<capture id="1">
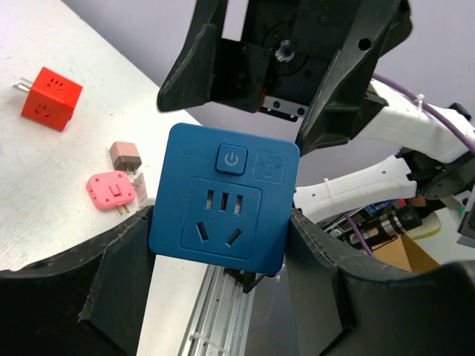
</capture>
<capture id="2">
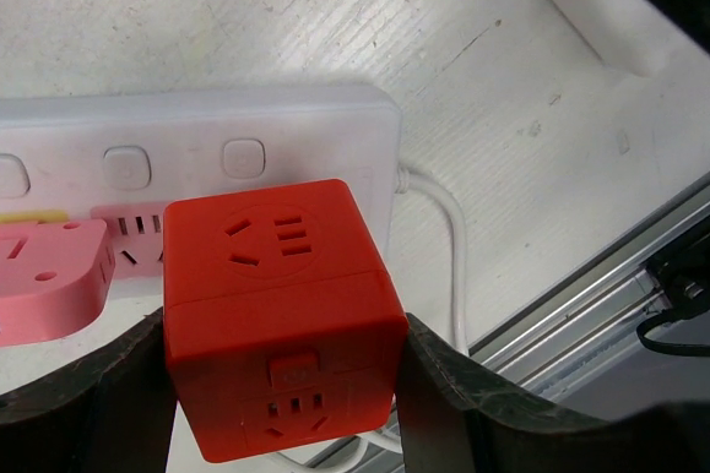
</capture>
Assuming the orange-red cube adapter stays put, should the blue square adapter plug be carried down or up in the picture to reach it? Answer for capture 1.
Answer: Up.
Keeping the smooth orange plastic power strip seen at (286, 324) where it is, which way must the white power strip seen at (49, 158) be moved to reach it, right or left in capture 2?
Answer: Right.
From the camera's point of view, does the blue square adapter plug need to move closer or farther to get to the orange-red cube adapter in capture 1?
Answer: Farther.
